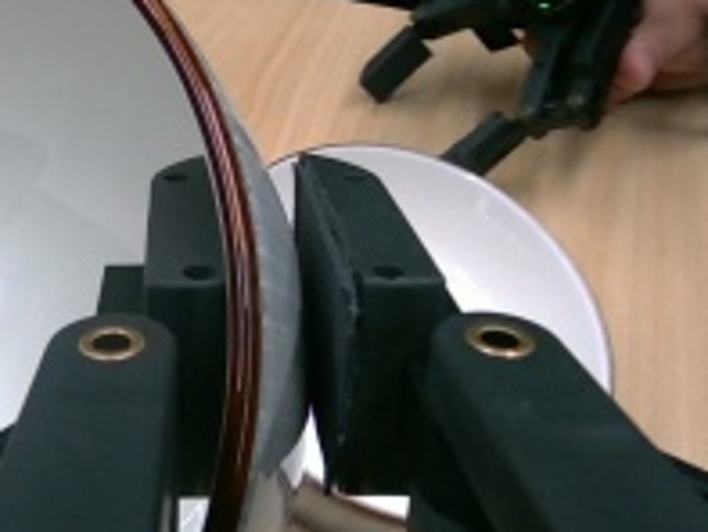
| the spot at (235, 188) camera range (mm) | 89 |
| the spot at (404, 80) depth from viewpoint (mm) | 468 |
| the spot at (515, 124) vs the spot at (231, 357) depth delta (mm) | 295 |
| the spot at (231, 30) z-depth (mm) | 493 |
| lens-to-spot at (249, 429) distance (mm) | 80 |
